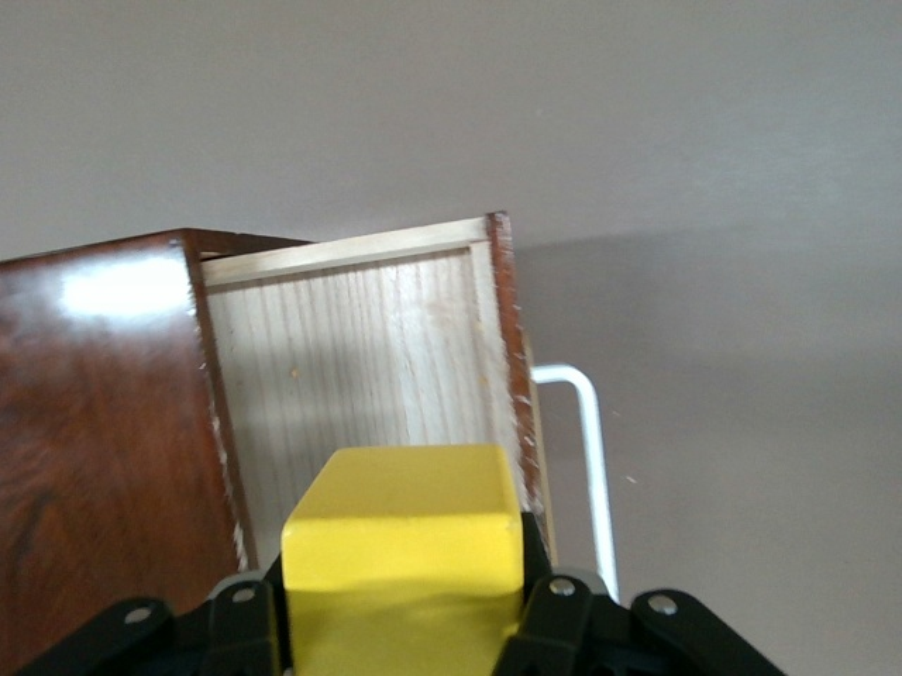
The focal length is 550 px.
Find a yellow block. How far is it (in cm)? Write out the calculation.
Pixel: (402, 541)
Opposite edges: (282, 560), (522, 560)
Apparent size = 522 − 282 = 240 px
Physical size ≈ 5.1 cm
Distance = focal length × physical size ÷ apparent size = 550 × 5.1 ÷ 240 = 11.7 cm
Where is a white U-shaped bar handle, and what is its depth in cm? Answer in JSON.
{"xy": [550, 372], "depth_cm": 28.1}
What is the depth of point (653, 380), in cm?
41.8
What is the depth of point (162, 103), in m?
0.445
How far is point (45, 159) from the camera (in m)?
0.466
